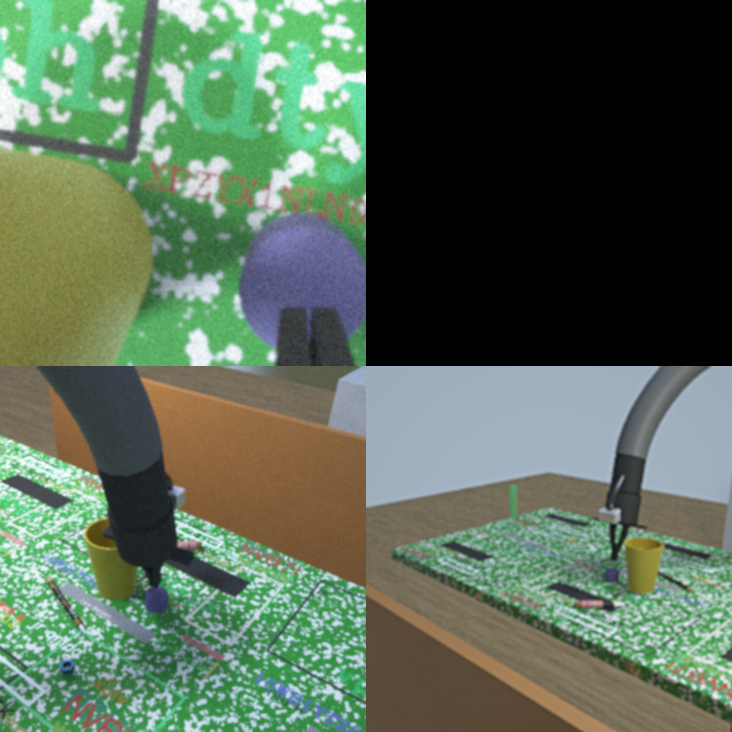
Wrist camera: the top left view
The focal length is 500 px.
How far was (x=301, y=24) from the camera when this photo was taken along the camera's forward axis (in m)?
0.138

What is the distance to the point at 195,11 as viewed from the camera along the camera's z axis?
14.3cm

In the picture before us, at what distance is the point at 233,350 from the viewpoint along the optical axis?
15.1 cm

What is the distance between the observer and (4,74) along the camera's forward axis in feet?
0.511

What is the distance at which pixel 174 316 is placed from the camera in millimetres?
153

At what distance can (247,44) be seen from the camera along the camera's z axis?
14.1cm
